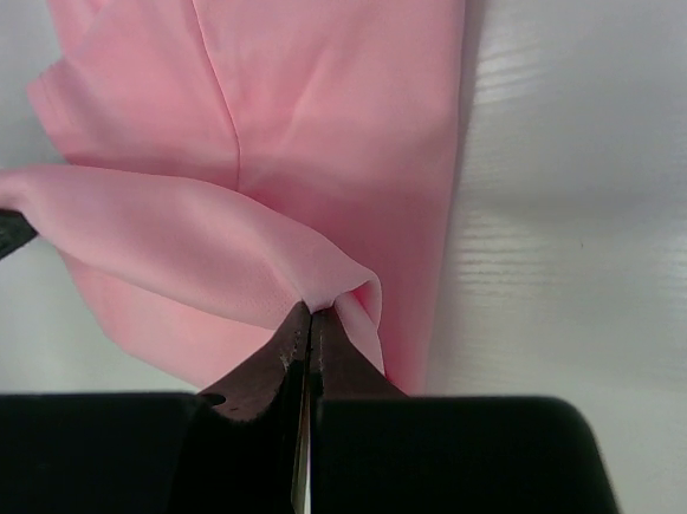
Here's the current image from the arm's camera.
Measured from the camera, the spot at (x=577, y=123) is 150 mm away.
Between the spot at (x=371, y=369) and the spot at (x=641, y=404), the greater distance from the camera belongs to the spot at (x=641, y=404).
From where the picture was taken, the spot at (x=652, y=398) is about 175 mm away.
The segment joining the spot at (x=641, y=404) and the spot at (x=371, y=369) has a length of 141 mm.
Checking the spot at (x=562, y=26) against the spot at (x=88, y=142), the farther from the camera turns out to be the spot at (x=88, y=142).
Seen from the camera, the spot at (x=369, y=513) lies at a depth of 29 mm.
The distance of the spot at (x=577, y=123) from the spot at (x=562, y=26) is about 30 mm.
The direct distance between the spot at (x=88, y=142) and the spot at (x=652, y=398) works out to 285 mm.
